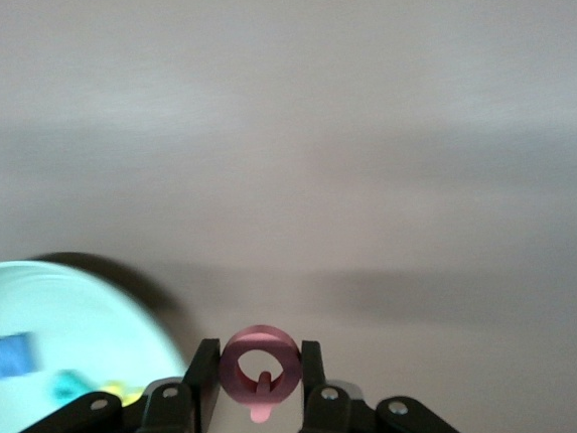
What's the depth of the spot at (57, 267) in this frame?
Approximately 9 inches.
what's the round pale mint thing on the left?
It looks like a plate, partly cut off by the edge of the photo.
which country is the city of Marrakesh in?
Marrakesh is in Morocco.
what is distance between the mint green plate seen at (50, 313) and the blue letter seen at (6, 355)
2 inches
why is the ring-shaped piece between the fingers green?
It's not green, it's pink.
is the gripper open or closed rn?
It's closed around an object, so the fingers aren't fully together.
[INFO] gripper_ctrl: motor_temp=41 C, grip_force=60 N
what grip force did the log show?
The log shows a grip force of 60 N.
